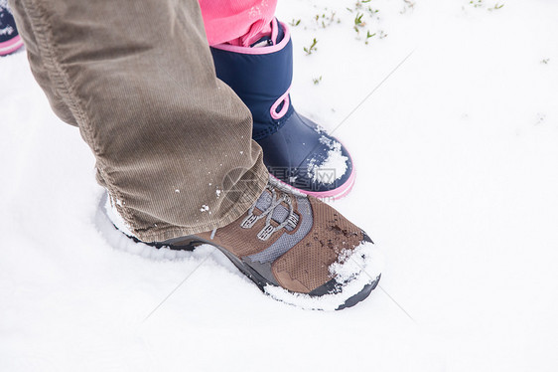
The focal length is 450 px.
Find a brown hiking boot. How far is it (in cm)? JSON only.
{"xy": [293, 250], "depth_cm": 44.8}
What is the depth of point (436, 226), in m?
0.53
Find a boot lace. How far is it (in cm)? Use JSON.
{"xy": [269, 215], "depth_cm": 43.3}
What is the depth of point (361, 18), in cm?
63.2
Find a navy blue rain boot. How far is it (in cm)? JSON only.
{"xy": [281, 119], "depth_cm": 47.8}
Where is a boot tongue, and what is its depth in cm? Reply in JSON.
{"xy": [276, 212], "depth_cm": 43.8}
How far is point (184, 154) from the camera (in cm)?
33.2
